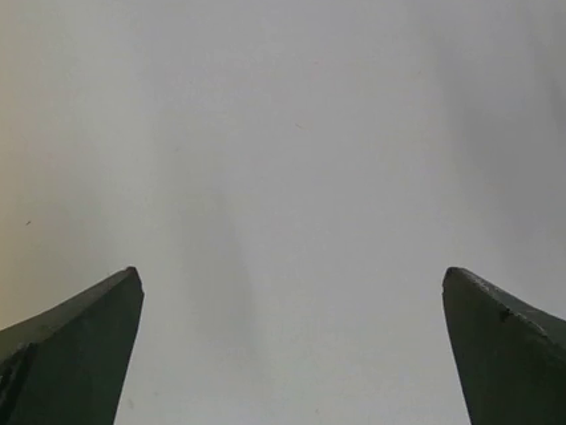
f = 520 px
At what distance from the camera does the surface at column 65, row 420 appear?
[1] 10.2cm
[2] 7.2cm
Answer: [1] 10.2cm
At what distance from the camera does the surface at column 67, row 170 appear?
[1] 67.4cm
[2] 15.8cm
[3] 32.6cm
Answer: [3] 32.6cm
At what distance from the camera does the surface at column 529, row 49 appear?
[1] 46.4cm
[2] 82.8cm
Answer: [1] 46.4cm
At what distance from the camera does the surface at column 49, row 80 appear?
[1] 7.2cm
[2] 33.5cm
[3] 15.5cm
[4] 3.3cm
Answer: [2] 33.5cm
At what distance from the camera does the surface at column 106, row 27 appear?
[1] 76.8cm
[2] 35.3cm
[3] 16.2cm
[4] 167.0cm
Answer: [2] 35.3cm
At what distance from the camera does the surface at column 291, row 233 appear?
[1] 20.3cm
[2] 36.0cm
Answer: [2] 36.0cm
